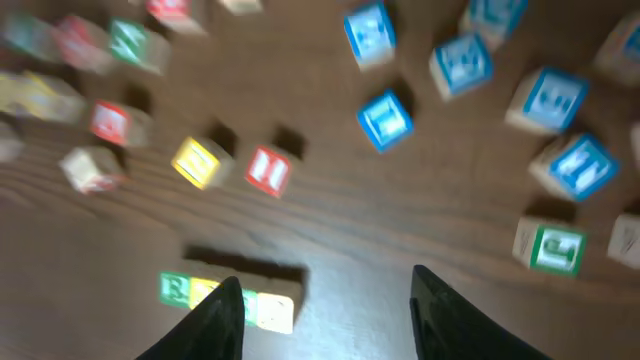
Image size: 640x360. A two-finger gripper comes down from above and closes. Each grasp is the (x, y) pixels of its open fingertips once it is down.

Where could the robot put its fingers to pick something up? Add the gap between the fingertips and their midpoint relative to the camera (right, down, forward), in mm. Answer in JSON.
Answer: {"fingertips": [[432, 23], [481, 116]], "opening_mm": 78, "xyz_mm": [104, -80, 239]}

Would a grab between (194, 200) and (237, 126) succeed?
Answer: Yes

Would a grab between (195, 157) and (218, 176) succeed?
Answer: No

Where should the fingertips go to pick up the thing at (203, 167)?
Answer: [[180, 148], [239, 181]]

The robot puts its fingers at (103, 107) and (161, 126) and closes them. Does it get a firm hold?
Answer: Yes

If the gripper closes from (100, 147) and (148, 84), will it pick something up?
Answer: No

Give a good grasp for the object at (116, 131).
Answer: [[114, 90], [148, 160]]

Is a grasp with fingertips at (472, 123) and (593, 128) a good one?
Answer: No

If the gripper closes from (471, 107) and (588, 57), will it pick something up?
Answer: No

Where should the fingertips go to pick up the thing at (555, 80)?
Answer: [[483, 120], [590, 88]]

